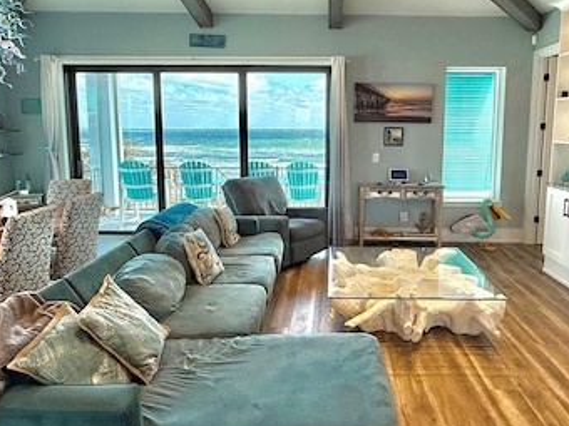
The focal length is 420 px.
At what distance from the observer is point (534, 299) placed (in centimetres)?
341

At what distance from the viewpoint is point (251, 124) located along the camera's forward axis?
5.41 m

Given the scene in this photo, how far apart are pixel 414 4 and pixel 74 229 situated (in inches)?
164

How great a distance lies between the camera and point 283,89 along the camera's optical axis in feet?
17.3

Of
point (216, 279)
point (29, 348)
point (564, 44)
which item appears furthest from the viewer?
point (564, 44)

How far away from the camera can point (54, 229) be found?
300 centimetres

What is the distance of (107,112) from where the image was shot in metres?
5.70

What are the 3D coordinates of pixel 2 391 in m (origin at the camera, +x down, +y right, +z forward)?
(0.53, -0.84, 1.44)

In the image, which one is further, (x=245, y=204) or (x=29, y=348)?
(x=245, y=204)

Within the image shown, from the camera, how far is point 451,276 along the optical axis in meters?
3.02

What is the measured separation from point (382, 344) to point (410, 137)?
3.02m

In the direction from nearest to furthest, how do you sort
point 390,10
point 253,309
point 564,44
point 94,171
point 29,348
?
point 29,348 → point 253,309 → point 564,44 → point 390,10 → point 94,171

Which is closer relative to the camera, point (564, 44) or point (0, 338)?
point (0, 338)

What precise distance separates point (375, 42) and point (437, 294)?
11.2 ft

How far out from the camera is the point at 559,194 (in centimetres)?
366

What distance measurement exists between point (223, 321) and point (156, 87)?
403 centimetres

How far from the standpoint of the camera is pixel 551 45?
4.23 meters

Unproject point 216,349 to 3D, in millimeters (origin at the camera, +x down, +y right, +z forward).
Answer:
(608, -286, 2010)

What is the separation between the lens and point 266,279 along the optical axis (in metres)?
3.01

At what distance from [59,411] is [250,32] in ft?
15.2

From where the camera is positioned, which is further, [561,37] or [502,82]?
[502,82]

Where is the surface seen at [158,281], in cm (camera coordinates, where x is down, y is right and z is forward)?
(35, -65, 238)

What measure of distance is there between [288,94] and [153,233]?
9.58 feet
